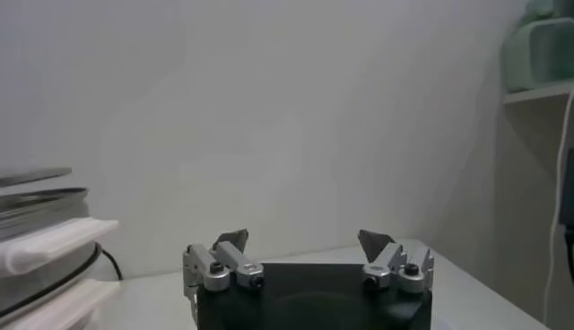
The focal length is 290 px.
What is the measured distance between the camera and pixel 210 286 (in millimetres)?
139

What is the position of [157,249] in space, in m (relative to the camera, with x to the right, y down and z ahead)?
(-0.273, 0.171, 0.600)

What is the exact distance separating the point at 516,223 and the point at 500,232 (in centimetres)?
4.3

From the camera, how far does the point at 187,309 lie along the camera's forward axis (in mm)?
471

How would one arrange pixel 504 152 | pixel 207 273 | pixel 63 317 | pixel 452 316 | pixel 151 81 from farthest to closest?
1. pixel 504 152
2. pixel 151 81
3. pixel 452 316
4. pixel 63 317
5. pixel 207 273

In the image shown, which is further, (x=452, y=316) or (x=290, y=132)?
(x=290, y=132)

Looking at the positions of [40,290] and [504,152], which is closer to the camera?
[40,290]

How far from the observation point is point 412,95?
0.618 metres

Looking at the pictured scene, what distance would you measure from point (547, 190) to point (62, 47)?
1.077 meters

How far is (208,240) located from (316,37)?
0.468 metres

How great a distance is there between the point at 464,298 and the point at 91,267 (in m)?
0.469

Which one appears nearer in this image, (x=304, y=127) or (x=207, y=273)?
(x=207, y=273)

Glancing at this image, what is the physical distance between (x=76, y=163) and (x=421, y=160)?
715 mm

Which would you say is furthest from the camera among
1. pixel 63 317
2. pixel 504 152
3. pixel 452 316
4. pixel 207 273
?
pixel 504 152

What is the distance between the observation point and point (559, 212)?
0.483 metres

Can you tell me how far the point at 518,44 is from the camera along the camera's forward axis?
596mm

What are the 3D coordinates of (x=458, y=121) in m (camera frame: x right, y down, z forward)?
(0.364, -0.097, 0.632)

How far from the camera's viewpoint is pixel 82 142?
58.5 cm

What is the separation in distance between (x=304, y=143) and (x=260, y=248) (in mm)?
237

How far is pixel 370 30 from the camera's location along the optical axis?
1.960 ft

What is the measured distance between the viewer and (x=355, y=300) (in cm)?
13.3

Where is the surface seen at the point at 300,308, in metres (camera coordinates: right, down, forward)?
(0.005, 0.062, 0.127)

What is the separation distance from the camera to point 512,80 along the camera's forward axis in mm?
613
